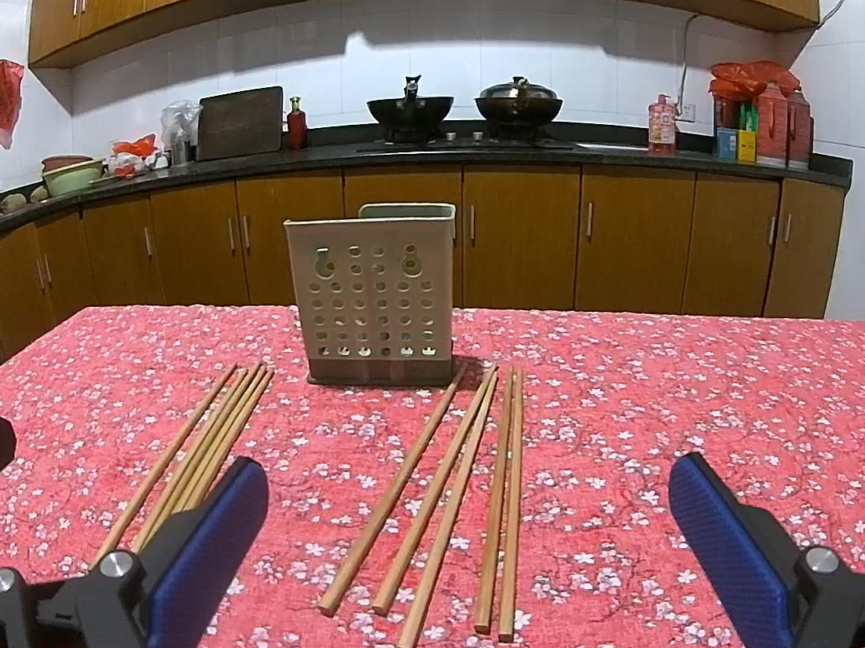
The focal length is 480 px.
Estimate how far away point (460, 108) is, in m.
1.888
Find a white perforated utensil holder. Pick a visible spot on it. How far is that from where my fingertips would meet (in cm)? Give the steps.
Where the fingertips would meet: pixel (475, 459), depth: about 12.9 cm
White perforated utensil holder: pixel (370, 277), depth: about 36.9 cm
Forward = object depth - fingertip depth = 36.9 - 12.9 = 24.0 cm
Right of the fingertips: about -8.0 cm
Down from the fingertips: about -7.5 cm
Total distance = sqrt(forward^2 + right^2 + down^2) = sqrt(24.0^2 + (-8.0)^2 + (-7.5)^2) = 26.4 cm
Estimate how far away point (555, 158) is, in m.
1.446
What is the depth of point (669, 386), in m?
0.408
